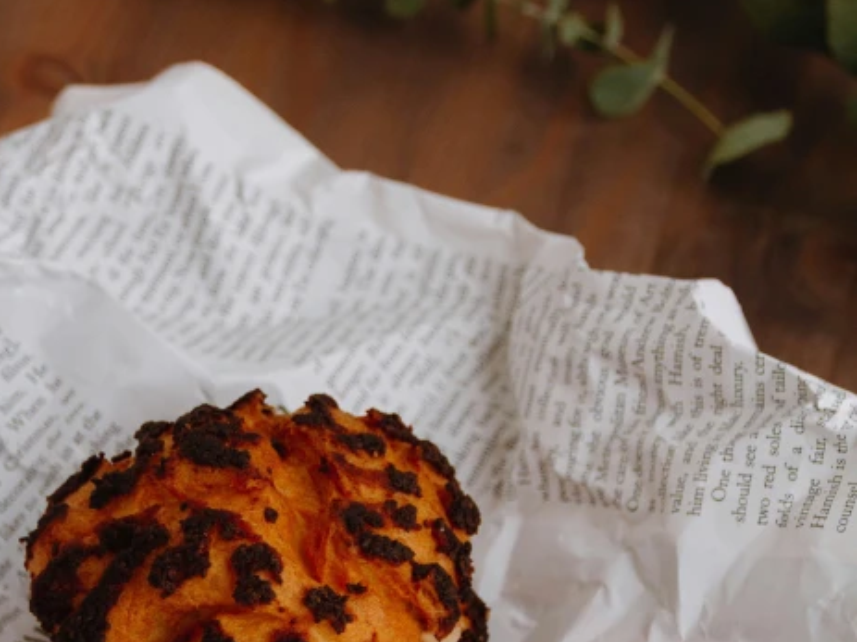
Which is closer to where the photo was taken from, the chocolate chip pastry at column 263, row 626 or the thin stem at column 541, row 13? the chocolate chip pastry
